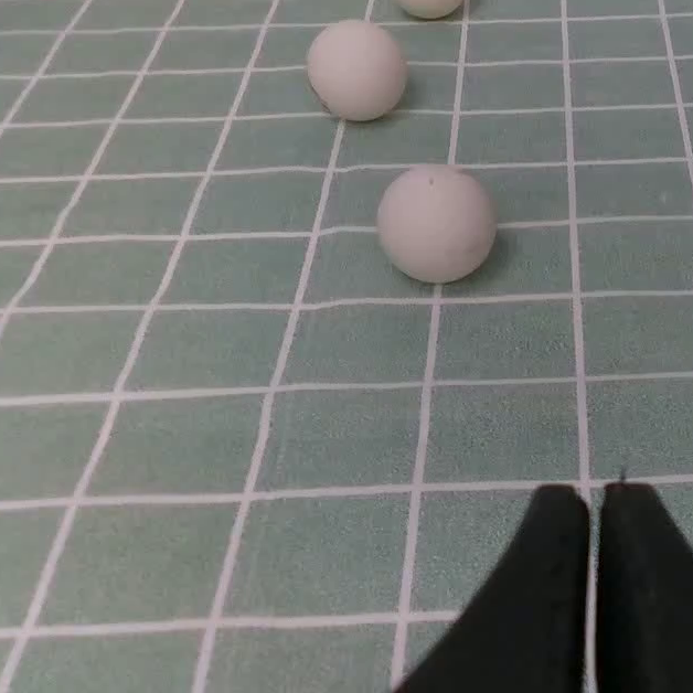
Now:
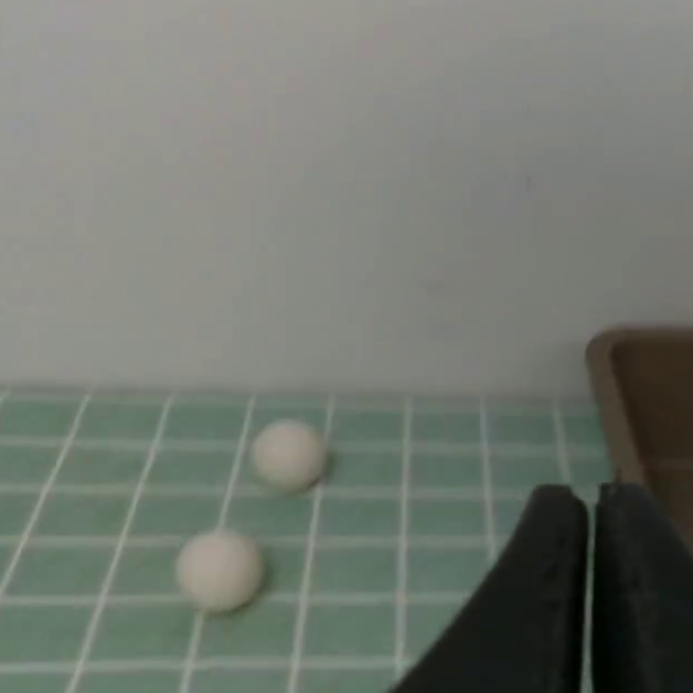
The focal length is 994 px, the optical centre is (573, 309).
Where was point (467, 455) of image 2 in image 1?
out of view
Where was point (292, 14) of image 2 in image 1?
out of view
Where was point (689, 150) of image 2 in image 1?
out of view
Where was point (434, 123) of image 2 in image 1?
out of view
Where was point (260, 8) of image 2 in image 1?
out of view
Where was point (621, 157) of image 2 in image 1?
out of view
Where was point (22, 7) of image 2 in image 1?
out of view
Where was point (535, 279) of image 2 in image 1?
out of view
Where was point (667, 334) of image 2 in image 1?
out of view
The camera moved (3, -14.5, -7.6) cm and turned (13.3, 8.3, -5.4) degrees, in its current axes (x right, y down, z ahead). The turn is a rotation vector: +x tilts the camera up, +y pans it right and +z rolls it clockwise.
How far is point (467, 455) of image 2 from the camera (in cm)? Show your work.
In image 1: out of view, so can't triangulate
Estimated depth ≈ 63.8 cm
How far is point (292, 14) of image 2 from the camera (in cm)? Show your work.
In image 1: out of view, so can't triangulate
Estimated depth ≈ 49.6 cm
